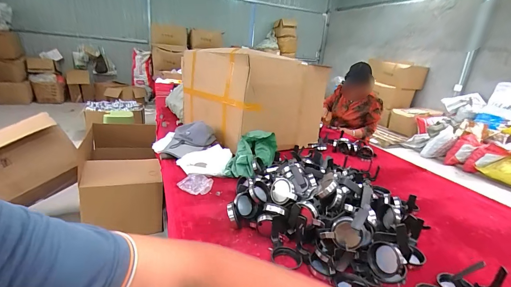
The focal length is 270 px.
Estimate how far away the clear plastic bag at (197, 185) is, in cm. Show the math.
Edge pixels: (176, 184), (212, 184)
True size ≈ 12.2 cm
Apparent size = 212 - 176 = 36 px
Distance from the camera = focal length * true size / apparent size = 270 * 12.2 / 36 = 91.5 cm
